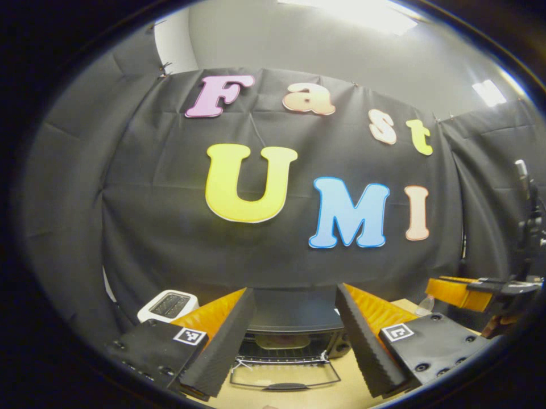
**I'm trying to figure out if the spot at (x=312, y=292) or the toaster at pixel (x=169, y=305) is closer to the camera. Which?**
toaster at pixel (x=169, y=305)

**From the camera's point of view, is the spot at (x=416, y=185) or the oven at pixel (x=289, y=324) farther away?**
spot at (x=416, y=185)

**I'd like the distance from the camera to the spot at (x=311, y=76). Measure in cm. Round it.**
75

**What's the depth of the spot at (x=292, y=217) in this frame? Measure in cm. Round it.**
65

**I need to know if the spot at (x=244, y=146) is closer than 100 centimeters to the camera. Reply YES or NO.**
YES

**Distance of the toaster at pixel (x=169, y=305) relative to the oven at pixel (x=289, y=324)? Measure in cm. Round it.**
34

